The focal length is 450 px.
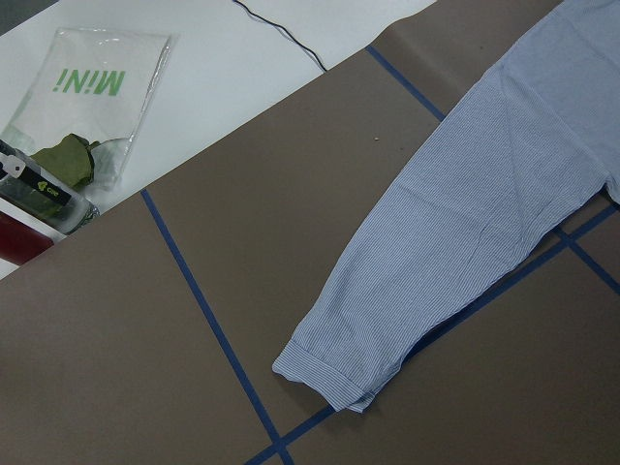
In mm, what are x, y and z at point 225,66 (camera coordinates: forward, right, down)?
(864, -163, -324)

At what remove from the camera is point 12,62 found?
977 mm

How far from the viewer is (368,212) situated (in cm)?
58.1

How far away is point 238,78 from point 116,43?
0.307 meters

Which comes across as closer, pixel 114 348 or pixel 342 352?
pixel 342 352

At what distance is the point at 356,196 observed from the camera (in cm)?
59.3

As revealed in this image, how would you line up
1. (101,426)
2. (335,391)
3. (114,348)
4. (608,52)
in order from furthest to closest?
(608,52), (114,348), (101,426), (335,391)

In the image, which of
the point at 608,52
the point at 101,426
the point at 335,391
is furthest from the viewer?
the point at 608,52

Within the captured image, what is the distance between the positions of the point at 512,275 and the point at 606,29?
1.292ft

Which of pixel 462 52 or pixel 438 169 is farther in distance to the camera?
pixel 462 52

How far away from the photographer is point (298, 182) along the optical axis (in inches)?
24.25

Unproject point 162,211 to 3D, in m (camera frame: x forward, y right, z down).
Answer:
(0.636, -0.209, -0.033)

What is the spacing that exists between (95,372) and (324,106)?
0.471 meters

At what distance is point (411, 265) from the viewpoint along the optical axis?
1.772 ft

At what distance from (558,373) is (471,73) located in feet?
1.343

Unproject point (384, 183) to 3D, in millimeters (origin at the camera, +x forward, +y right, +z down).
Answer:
(592, 97, -68)

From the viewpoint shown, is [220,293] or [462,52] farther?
[462,52]

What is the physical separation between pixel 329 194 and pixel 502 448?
1.147 ft

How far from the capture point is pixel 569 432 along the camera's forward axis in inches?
17.62

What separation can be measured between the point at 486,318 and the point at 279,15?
0.705 metres

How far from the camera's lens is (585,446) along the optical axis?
0.440 meters

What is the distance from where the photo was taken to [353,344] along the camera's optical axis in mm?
512

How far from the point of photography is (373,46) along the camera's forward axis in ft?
2.247
